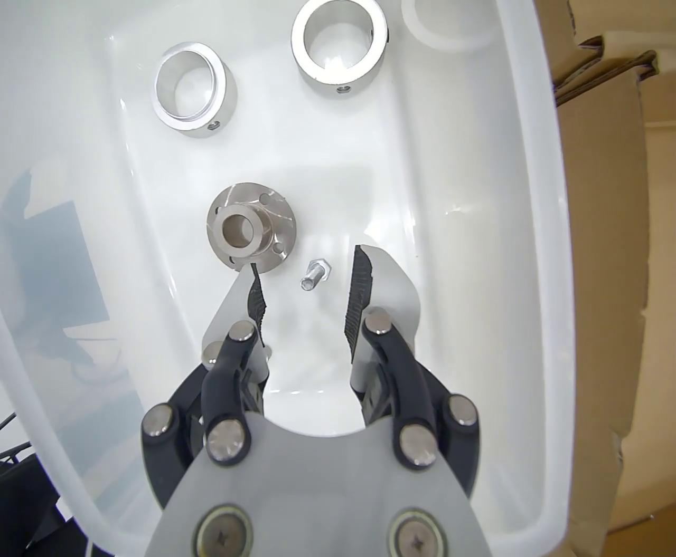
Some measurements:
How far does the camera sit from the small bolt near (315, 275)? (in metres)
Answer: About 0.160 m
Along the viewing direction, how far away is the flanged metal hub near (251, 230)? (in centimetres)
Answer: About 14.6 cm
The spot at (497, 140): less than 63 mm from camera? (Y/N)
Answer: N
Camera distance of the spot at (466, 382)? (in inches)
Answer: About 6.7 in
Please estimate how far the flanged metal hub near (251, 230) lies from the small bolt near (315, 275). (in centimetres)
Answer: About 4.7 cm
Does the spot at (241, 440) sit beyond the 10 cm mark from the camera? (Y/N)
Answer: N
